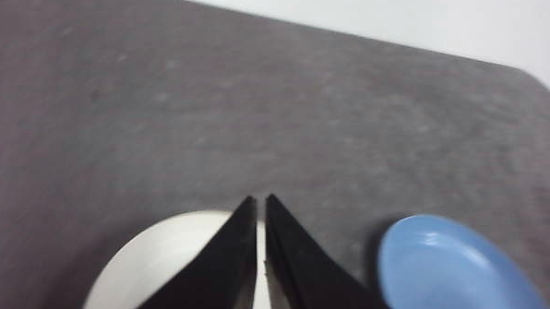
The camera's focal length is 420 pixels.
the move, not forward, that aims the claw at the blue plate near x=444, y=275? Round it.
Right by 20 cm, down by 26 cm.
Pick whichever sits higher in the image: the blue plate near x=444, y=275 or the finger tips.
The finger tips.
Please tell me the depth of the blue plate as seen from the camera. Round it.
45 cm.
